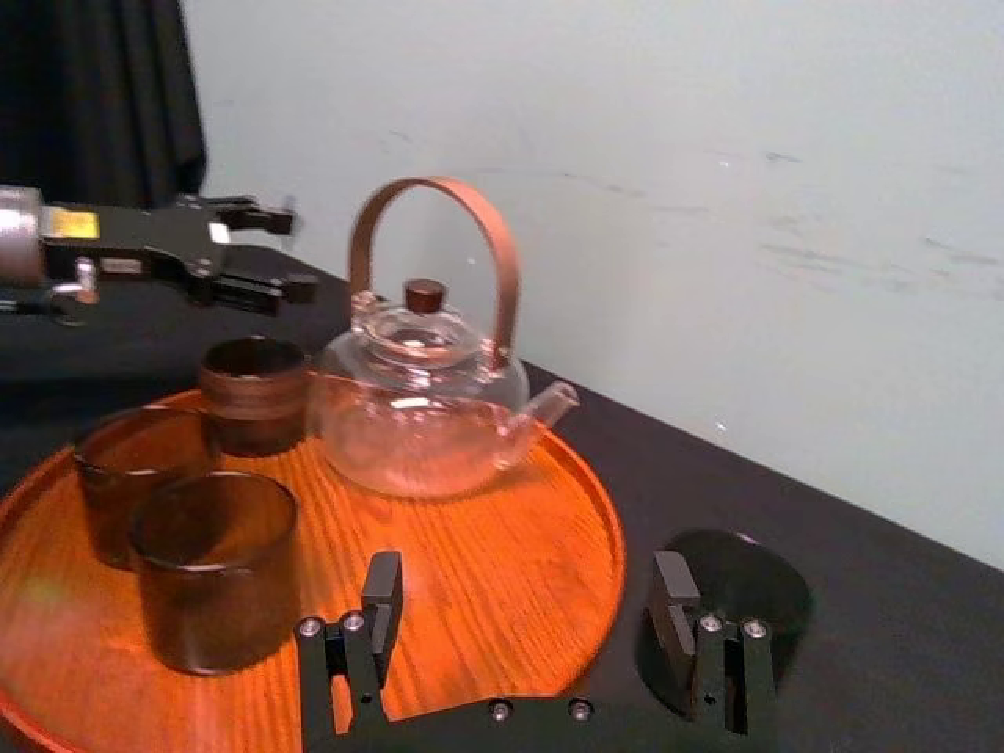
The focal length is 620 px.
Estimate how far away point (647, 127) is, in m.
0.492
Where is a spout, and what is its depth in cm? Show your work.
Location: (559, 399)
Edge pixels: (499, 454), (571, 386)
Size in the image = √((571 - 499)² + (454 - 386)²) = 99 px
Real size ≈ 6.2 cm
Distance = focal length · real size / size in the image = 620 · 6.2 / 99 = 38.8 cm
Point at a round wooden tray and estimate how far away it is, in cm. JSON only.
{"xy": [513, 565], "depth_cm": 34.5}
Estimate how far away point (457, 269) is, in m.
0.675
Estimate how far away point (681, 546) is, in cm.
29.7
